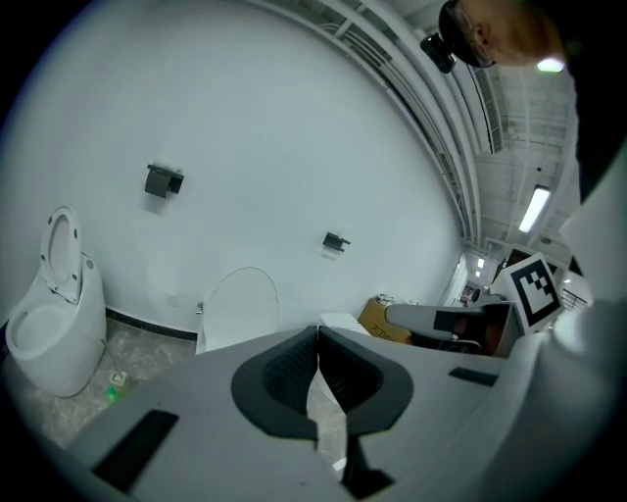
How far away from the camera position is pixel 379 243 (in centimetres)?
136.6

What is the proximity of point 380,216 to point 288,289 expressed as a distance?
1.015 m

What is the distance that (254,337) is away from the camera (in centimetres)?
66.0

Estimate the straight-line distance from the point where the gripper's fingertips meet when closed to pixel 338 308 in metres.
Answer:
1.388

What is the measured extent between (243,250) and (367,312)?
1409 millimetres

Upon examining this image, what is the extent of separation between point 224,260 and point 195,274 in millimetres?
208

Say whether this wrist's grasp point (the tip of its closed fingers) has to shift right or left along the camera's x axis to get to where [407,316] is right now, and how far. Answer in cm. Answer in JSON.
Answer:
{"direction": "right", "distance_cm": 8.7}

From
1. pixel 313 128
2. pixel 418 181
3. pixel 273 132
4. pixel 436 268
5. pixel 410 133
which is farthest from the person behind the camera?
pixel 436 268

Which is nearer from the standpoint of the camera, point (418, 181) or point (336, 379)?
point (336, 379)

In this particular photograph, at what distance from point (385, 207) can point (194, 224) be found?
145.5 centimetres

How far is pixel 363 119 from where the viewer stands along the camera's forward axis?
887 millimetres

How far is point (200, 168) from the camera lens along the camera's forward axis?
1.985ft

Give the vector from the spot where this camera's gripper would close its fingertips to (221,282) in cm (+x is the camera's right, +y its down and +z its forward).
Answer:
(-40.7, 7.5, 45.5)

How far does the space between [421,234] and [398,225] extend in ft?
2.009

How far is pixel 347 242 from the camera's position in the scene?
1077 millimetres

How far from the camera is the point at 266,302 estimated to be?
68.3 cm

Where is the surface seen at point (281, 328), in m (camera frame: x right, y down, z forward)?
(-0.289, 0.650, 1.165)

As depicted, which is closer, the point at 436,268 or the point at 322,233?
the point at 322,233

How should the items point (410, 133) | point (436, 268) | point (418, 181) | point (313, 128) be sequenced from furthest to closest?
point (436, 268) → point (418, 181) → point (410, 133) → point (313, 128)

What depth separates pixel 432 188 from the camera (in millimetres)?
1558

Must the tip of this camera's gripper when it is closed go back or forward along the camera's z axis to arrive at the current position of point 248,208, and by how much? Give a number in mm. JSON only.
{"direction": "forward", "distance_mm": 682}

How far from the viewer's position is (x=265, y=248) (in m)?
0.915

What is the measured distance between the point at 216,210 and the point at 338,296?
3.856 ft

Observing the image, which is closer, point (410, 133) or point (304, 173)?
point (304, 173)

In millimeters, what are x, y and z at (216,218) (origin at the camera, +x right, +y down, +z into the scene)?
(-556, -193, 728)

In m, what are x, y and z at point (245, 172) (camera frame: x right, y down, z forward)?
(-0.388, -0.446, 0.718)

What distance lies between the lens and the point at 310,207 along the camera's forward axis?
3.138ft
